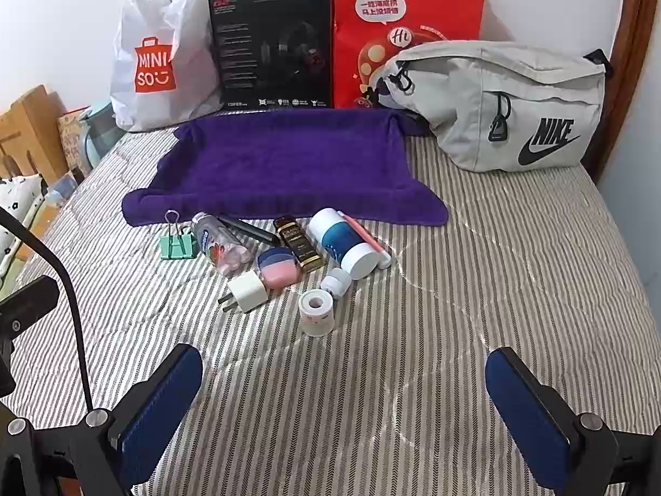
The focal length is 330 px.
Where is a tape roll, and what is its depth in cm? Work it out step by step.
Pixel: (315, 304)
Opposite edges: (314, 289), (318, 336)
Size in pixels = sqrt((318 - 314)^2 + (336 - 289)^2) = 47 px
Actual size ≈ 4.0 cm
Depth = focal length * actual size / size in pixels = 330 * 4.0 / 47 = 28.1 cm
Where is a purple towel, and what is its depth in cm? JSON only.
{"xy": [300, 160], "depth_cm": 45.1}
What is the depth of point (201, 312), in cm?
29.9
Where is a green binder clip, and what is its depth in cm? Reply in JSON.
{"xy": [177, 246], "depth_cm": 34.1}
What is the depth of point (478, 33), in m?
0.408
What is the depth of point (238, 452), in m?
0.216
